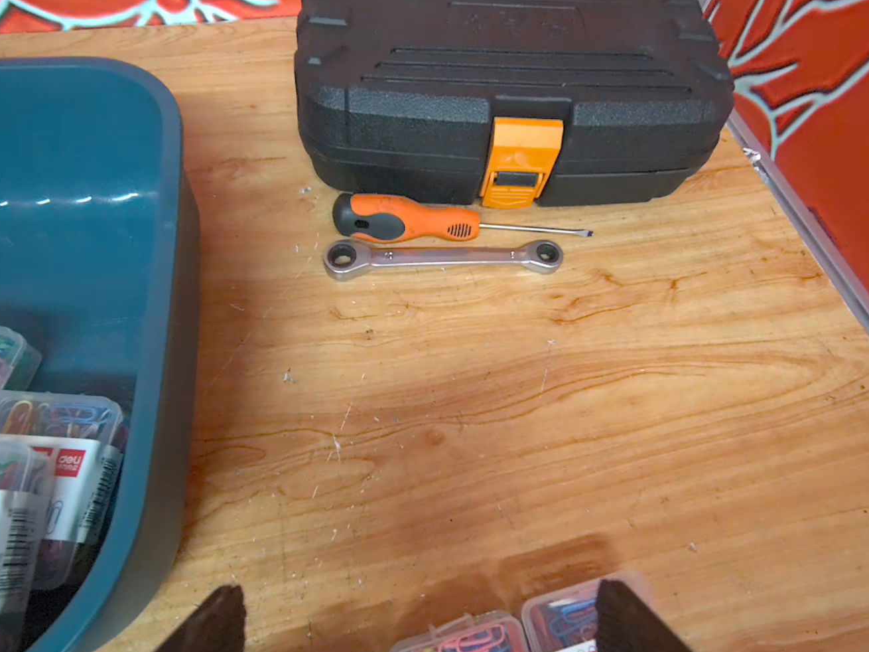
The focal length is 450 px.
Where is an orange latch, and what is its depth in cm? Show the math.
Pixel: (525, 144)
Edges: (512, 208), (530, 119)
Apparent span = √((530 − 512)² + (208 − 119)²) = 91 px
Actual span ≈ 5.0 cm
Distance from the camera = focal length × actual span ÷ apparent span = 450 × 5.0 ÷ 91 = 24.7 cm
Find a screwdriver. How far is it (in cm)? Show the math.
Pixel: (404, 216)
Edges: (332, 215), (592, 235)
Apparent span = √((592 − 332)² + (235 − 215)²) = 261 px
Actual span ≈ 15.8 cm
Distance from the camera = focal length × actual span ÷ apparent span = 450 × 15.8 ÷ 261 = 27.2 cm
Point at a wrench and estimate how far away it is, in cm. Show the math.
Pixel: (444, 255)
Edges: (324, 259), (562, 259)
Apparent span = 562 − 324 = 238 px
Actual span ≈ 14.0 cm
Distance from the camera = focal length × actual span ÷ apparent span = 450 × 14.0 ÷ 238 = 26.5 cm
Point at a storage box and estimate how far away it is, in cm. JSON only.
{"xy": [6, 172], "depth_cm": 23.6}
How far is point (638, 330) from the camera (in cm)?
25.1
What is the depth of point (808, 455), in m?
0.225
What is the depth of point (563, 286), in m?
0.261
